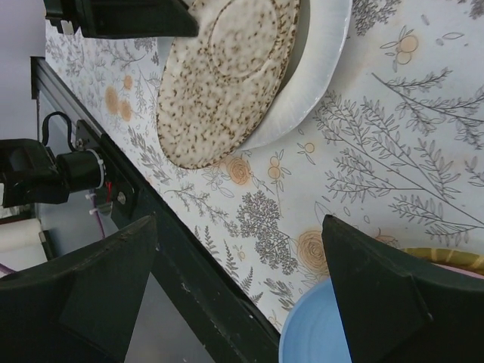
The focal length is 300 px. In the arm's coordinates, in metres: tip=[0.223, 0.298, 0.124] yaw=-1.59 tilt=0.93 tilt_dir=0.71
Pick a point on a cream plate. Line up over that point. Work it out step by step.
Cream plate: pixel (323, 18)
Going straight down, the gripper lands at: (335, 186)
Gap right in the image ≈ 0.001 m
Gap up in the image ≈ 0.110 m
Image right, in the arm's axes = (cos(yaw), sin(yaw)) = (cos(-1.59), sin(-1.59)) = (-0.019, -1.000)
Image up, in the arm's axes = (-sin(yaw), cos(yaw)) = (1.000, -0.019)
Move = gap right × image right + gap up × image up = 0.001 × (-0.019, -1.000) + 0.110 × (1.000, -0.019) = (0.110, -0.003) m
New position = tip + move = (0.223, 0.298) + (0.110, -0.003) = (0.333, 0.295) m
Length of the move = √(0.110² + (-0.003)²) = 0.110 m
Already lined up (within 0.02 m)? 0.110 ≥ 0.02, so no
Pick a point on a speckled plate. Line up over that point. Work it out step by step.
Speckled plate: pixel (222, 75)
Going straight down, the gripper lands at: (335, 186)
Gap right in the image ≈ -0.083 m
Gap up in the image ≈ 0.083 m
Image right, in the arm's axes = (cos(yaw), sin(yaw)) = (cos(-1.59), sin(-1.59)) = (-0.019, -1.000)
Image up, in the arm's axes = (-sin(yaw), cos(yaw)) = (1.000, -0.019)
Move = gap right × image right + gap up × image up = -0.083 × (-0.019, -1.000) + 0.083 × (1.000, -0.019) = (0.085, 0.081) m
New position = tip + move = (0.223, 0.298) + (0.085, 0.081) = (0.308, 0.379) m
Length of the move = √(0.085² + 0.081²) = 0.117 m
Already lined up (within 0.02 m)? 0.117 ≥ 0.02, so no
